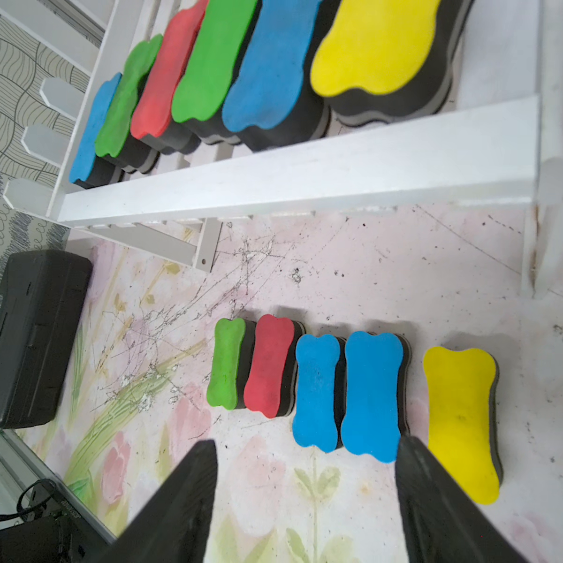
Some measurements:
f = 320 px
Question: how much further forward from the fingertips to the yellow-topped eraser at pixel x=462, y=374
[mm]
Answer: The fingertips would draw even with the yellow-topped eraser at pixel x=462, y=374 after a forward move of 70 mm.

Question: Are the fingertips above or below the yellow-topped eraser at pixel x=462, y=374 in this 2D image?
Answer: In the 2D image, the fingertips are below the yellow-topped eraser at pixel x=462, y=374.

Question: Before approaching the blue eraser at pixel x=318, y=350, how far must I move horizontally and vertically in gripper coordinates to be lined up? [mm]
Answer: To center the blue eraser at pixel x=318, y=350 on the tool axis, the gripper moves 10 mm to the right and 59 mm down.

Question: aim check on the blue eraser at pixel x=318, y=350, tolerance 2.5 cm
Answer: Nope.

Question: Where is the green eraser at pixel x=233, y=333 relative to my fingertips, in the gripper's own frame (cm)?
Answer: Using the gripper's own axes, the move from the fingertips to the green eraser at pixel x=233, y=333 is 6.2 cm to the left, 7.7 cm down and 16.2 cm forward.

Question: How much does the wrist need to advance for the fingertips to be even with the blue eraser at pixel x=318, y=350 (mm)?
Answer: The along-axis distance from the fingertips to the blue eraser at pixel x=318, y=350 works out to 119 mm.

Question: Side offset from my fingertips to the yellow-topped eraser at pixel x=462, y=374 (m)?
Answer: The side offset from the fingertips to the yellow-topped eraser at pixel x=462, y=374 works out to 0.086 m to the right.

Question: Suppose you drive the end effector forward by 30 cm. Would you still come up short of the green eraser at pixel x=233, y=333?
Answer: Nope.

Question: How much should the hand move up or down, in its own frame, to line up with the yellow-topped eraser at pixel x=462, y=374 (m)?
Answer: The up/down offset of the yellow-topped eraser at pixel x=462, y=374 from the tool axis, in gripper coordinates, is 0.034 m down.

